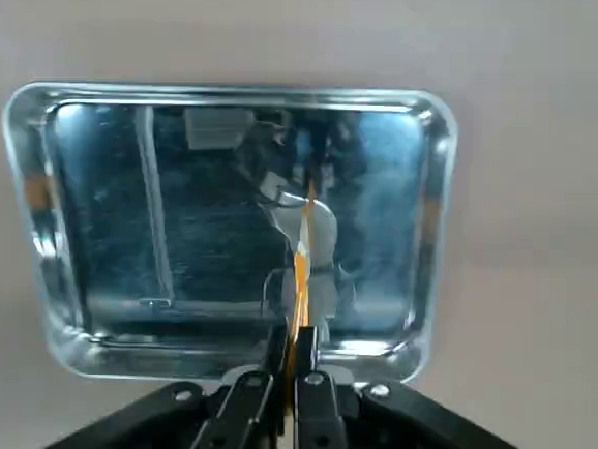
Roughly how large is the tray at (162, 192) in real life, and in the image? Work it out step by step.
Actual span: about 27.0 cm
Edge pixels: (26, 228), (440, 238)
Span in the image = sqrt((440 - 26)^2 + (238 - 228)^2) = 414 px
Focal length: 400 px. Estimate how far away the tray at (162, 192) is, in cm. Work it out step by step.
Depth = focal length * actual span / span in the image = 400 * 27.0 / 414 = 26.1 cm
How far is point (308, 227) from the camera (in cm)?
26.7
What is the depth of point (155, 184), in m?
0.266
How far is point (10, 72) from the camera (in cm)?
24.7
